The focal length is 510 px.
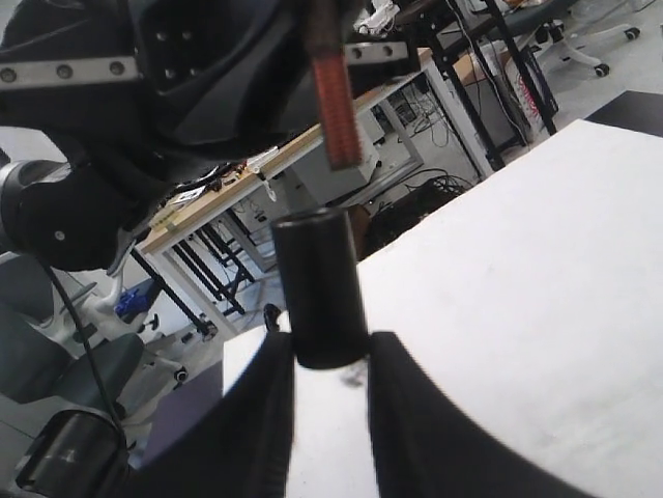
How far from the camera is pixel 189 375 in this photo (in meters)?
2.414

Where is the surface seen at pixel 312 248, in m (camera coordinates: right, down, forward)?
(-0.004, 0.005, 0.110)

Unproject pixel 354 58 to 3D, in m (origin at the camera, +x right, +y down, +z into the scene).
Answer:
(0.009, -0.067, 0.206)

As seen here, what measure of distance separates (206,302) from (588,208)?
1569mm

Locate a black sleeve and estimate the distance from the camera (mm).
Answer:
(319,282), 111 mm

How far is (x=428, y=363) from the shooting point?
47.7 cm

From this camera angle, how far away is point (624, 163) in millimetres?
556

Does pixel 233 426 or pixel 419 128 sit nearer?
pixel 233 426

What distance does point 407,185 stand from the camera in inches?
112.40

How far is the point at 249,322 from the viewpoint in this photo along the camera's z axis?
2570 mm

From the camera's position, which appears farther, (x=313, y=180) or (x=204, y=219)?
(x=313, y=180)

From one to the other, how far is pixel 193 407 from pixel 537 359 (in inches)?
17.68

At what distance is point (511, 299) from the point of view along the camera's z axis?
1.584 ft

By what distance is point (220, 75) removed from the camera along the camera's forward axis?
142mm

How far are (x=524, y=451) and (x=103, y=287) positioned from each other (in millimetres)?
2298

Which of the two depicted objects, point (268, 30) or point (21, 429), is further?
point (21, 429)

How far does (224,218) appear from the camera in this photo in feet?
10.001

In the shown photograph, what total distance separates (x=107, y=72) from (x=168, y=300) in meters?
2.980
